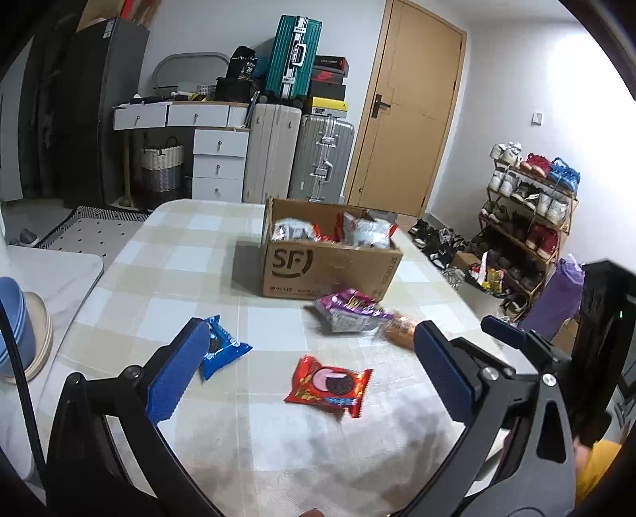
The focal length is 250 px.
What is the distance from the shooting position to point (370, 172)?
101.18 inches

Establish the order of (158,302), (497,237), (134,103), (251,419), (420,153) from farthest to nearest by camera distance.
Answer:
(420,153), (497,237), (134,103), (158,302), (251,419)

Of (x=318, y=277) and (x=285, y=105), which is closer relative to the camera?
(x=318, y=277)

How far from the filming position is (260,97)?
152.0 centimetres

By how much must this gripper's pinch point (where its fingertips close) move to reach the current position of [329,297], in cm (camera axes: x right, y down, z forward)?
(3.1, 4.4, 28.3)

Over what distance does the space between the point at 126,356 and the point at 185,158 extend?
189.5cm

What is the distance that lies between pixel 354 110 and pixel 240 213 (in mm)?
2054

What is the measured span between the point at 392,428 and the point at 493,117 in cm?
296.4

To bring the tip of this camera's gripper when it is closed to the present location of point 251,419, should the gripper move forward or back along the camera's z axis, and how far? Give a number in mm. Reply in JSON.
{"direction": "forward", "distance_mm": 112}

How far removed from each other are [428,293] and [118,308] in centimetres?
66.2

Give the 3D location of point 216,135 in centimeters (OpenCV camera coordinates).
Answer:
(-69.7, -84.7, 155.0)

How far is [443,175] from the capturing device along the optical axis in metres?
2.76

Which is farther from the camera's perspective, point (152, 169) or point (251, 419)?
point (152, 169)

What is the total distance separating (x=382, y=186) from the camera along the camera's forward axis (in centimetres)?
269.0

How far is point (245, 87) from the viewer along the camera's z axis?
143.4 centimetres

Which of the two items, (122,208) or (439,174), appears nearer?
(122,208)

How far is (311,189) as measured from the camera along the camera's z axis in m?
1.95

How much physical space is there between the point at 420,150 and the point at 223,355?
116.49 inches

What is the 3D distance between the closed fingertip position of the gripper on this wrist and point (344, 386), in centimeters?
21.4

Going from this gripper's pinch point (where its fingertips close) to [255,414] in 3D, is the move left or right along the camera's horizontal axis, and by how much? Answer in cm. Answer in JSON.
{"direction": "left", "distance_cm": 7.0}

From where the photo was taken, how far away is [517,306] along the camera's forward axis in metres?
1.35

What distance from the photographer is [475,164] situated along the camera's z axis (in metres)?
2.18

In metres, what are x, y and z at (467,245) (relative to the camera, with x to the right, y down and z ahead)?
(1.488, -0.052, 2.007)

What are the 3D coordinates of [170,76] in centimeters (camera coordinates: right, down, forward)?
(-123.2, -151.8, 145.2)

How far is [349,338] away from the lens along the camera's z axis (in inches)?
15.42

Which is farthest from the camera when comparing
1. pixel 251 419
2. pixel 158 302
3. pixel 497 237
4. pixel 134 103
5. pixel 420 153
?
pixel 420 153

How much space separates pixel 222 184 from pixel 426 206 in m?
2.52
